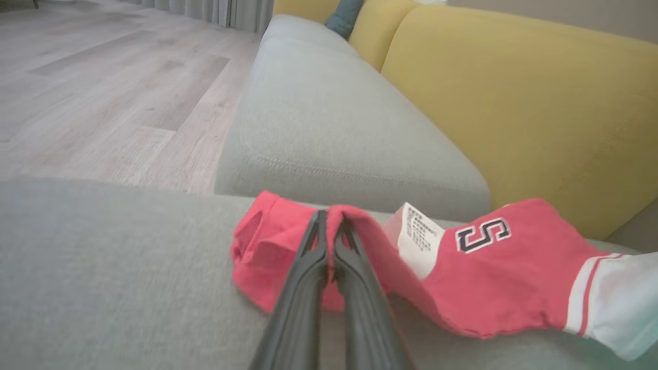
Which of the sofa seat at [102, 267] and the spot at [480, 247] is at the front, depth-wise? The sofa seat at [102, 267]
Estimate the distance from the camera to the shirt at [493, 278]. A rough figure will do. 209 millimetres
What is the depth value of the spot at [465, 245]? A rough figure will do. 235 millimetres
How far from the camera would you say the spot at [576, 244] is? A rough figure will do. 240 millimetres
The spot at [581, 66] or the spot at [199, 119], which one's closer? The spot at [581, 66]
Camera-to-spot at [470, 143] range? A rough figure will do. 674 millimetres
depth from camera for the spot at [600, 190]
A rough figure will do. 457 millimetres
